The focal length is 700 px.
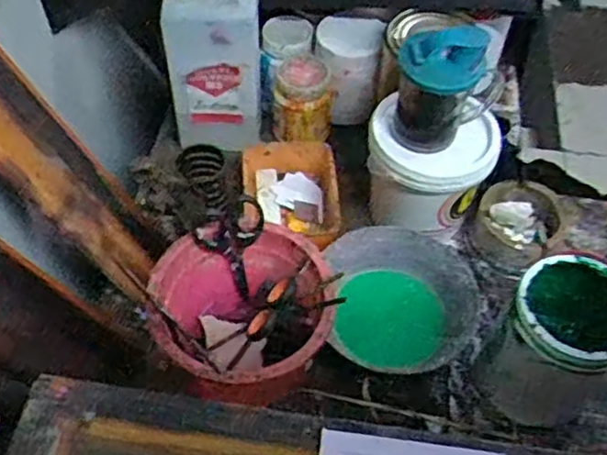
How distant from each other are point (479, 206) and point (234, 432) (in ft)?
1.217

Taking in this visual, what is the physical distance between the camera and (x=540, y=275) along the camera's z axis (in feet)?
1.852

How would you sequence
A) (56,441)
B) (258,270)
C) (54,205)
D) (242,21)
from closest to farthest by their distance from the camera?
(56,441) < (54,205) < (258,270) < (242,21)

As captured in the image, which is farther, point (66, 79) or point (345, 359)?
point (66, 79)

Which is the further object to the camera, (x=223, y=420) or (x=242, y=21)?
(x=242, y=21)

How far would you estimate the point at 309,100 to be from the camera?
2.506 ft

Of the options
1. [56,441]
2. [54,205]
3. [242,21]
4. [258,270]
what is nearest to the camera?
[56,441]

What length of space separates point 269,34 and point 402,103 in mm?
212

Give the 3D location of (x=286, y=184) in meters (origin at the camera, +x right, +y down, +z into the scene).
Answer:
(-0.020, -0.048, 0.782)

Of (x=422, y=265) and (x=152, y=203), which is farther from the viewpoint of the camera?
(x=422, y=265)

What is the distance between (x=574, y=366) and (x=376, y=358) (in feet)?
0.546

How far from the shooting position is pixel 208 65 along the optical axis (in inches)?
28.82

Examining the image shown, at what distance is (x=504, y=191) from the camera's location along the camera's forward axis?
723mm

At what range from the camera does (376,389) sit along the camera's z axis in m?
0.638

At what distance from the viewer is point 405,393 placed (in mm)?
638

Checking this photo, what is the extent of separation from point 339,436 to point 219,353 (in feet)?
0.610

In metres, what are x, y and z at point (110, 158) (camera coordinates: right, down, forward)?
(-0.219, -0.079, 0.789)

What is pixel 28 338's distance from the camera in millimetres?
514

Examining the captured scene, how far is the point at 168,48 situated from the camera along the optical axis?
718 millimetres

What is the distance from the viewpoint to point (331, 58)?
30.88 inches

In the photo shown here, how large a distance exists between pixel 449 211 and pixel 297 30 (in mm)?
288

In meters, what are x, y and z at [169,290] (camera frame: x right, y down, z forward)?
(-0.114, 0.054, 0.593)

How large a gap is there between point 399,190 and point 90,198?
290mm
